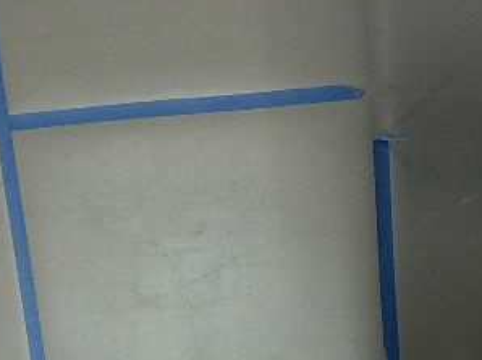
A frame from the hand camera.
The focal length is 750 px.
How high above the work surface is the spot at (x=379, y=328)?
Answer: Measured up from the work surface, the spot at (x=379, y=328) is at 0.0 inches.
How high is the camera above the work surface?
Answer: The camera is 19.1 inches above the work surface.
